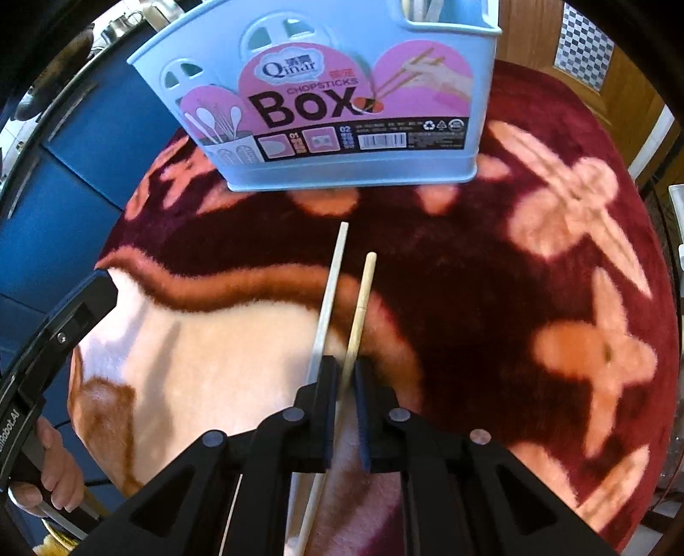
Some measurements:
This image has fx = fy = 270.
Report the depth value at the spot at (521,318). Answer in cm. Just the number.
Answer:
10.7
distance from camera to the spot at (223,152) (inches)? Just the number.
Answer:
5.9
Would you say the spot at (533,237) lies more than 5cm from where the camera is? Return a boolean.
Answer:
True
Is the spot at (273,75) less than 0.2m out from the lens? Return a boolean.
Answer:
True
